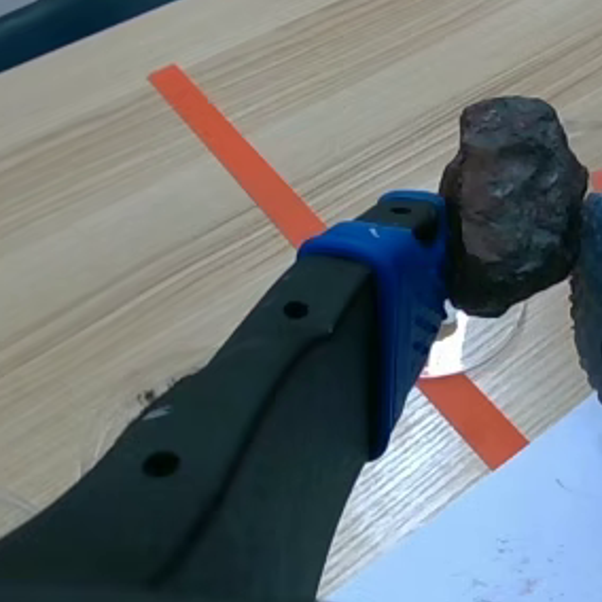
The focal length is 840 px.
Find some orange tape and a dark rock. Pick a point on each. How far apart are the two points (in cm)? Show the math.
Orange tape: pixel (469, 412), depth ≈ 34.7 cm
Dark rock: pixel (511, 185), depth ≈ 13.9 cm
Offset in the image plane ≈ 8.6 cm
Depth offset = 34.7 − 13.9 = 20.8 cm
Distance = √(offset in the image plane² + depth offset²) = √(8.6² + 20.8²) = 22.5 cm
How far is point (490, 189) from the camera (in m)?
0.14
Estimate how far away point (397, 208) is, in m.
0.14
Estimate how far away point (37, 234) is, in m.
0.42
